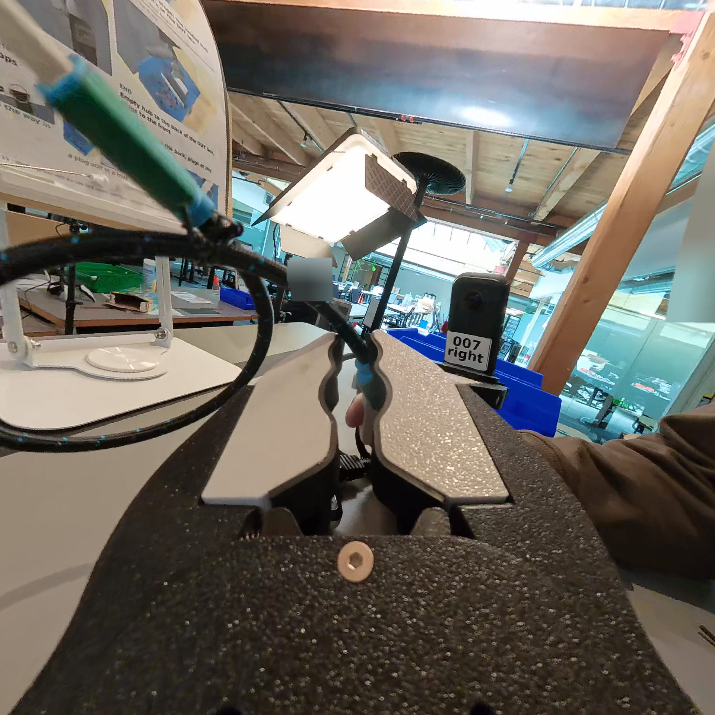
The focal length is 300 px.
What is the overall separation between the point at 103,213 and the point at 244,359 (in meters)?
0.239

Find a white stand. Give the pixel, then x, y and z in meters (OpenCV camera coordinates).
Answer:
(97, 371), at (-0.255, 0.014, 0.293)

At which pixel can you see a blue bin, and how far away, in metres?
(522, 390), 0.434 metres

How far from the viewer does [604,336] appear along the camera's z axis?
402.1 cm

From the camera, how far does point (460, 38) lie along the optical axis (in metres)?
1.808

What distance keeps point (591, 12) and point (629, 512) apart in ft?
8.017

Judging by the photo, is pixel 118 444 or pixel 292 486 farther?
pixel 118 444

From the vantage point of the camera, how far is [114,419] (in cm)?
25.0

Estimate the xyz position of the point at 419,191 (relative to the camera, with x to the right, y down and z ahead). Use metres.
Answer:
(0.334, -0.888, 1.605)

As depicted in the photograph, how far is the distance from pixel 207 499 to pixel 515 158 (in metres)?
5.363

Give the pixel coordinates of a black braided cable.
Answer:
(264, 319)

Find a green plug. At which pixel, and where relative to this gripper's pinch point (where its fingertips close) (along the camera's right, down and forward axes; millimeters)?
[120,141], offset (-48, -35, -82)

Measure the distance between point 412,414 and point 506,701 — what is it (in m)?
0.054

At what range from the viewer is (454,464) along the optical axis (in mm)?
70

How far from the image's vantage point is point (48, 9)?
237 mm

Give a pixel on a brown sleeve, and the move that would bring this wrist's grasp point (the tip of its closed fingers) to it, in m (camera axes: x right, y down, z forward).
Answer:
(619,483), offset (0.246, 0.128, 0.137)

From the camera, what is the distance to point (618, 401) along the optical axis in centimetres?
361.6

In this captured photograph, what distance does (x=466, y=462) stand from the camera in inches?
2.77

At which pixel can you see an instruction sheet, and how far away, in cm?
[162,73], 32.4 cm

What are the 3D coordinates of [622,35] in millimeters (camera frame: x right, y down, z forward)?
(1379, -1678, 1564)

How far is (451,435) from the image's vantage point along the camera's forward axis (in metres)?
0.077

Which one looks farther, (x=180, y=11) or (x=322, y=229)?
(x=322, y=229)

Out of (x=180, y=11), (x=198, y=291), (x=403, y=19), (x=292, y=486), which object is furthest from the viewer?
(x=198, y=291)
